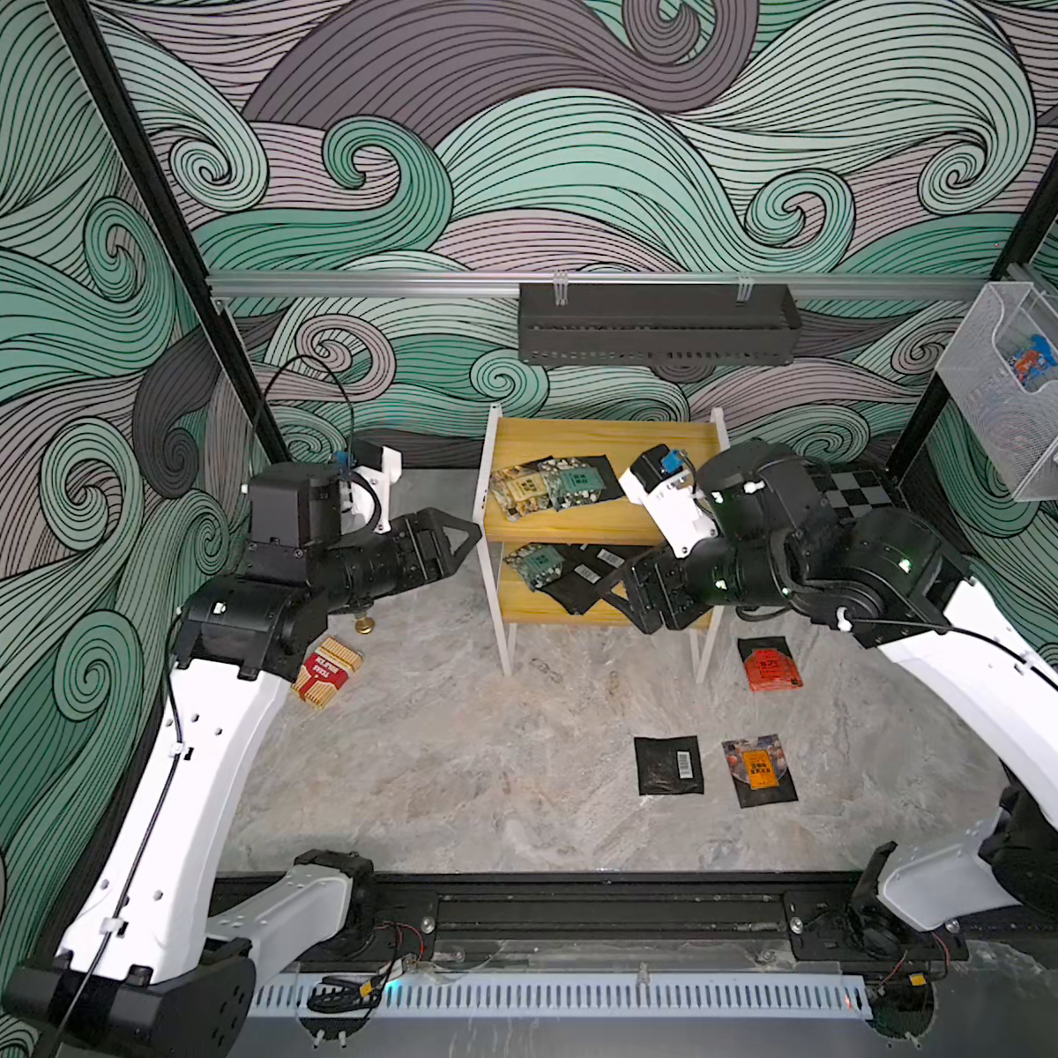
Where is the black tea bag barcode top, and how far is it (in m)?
(666, 765), 0.869 m
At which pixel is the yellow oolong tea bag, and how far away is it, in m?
(520, 489), 0.743 m
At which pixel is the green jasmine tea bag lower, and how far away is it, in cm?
(538, 563), 88.7 cm
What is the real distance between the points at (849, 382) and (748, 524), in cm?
83.1
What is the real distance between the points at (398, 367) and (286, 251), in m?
0.243
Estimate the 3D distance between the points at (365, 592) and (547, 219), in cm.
62.5
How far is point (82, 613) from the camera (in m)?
0.750
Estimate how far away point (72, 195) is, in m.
0.741
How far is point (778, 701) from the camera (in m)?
0.934
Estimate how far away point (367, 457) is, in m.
0.609
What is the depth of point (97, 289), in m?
0.778
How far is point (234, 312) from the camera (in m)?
1.025
